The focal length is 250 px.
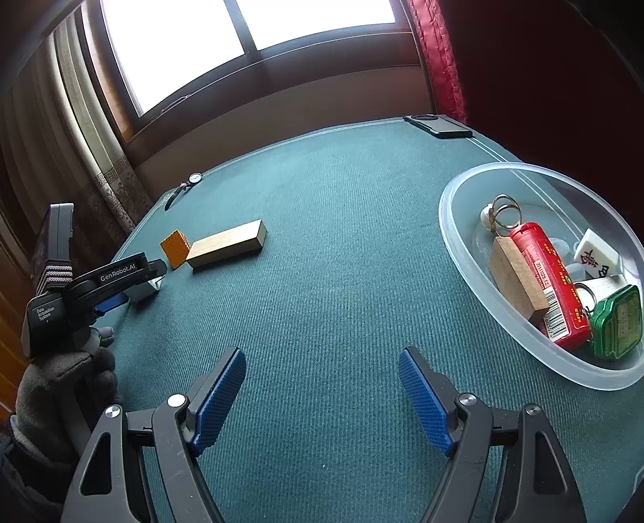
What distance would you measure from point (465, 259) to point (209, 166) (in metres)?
0.818

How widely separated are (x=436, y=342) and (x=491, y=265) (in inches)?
2.78

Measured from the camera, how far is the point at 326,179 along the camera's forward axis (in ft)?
0.969

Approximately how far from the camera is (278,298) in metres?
0.186

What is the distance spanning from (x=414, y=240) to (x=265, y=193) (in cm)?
21.6

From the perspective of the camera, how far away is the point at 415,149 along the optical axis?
308mm

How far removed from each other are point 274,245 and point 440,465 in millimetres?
217

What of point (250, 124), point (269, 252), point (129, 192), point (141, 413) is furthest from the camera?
point (129, 192)

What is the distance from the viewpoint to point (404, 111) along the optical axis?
546mm

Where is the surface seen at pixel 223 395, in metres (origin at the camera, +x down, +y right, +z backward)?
(0.044, -0.039, -0.085)

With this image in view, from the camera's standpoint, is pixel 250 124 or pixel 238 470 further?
pixel 250 124

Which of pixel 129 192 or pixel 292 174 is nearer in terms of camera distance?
pixel 292 174

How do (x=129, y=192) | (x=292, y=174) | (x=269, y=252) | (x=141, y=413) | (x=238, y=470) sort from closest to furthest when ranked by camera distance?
(x=141, y=413), (x=238, y=470), (x=269, y=252), (x=292, y=174), (x=129, y=192)

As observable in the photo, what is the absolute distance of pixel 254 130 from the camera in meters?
0.614

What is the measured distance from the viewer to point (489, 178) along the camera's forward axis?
183 millimetres

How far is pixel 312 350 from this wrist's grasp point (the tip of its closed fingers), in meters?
0.025

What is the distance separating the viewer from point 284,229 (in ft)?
0.796

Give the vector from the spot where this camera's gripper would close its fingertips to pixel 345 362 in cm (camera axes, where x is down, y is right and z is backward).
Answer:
(1.0, 1.1, -1.2)

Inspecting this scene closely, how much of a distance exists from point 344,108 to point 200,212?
49.7 cm

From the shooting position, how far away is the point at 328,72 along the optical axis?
49.1cm

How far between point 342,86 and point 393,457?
2.464ft

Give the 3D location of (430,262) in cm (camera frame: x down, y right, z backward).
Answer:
(-1.6, 7.9, -17.1)

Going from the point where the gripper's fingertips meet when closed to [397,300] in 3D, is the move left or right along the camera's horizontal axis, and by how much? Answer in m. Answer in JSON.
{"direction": "right", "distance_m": 0.047}

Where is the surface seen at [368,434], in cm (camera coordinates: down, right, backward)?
(7.8, 2.3, -11.1)

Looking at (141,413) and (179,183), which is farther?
(179,183)

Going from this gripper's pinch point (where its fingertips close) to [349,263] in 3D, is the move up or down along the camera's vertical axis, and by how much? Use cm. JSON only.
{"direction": "up", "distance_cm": 5.2}

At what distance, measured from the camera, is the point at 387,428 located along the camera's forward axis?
0.110m
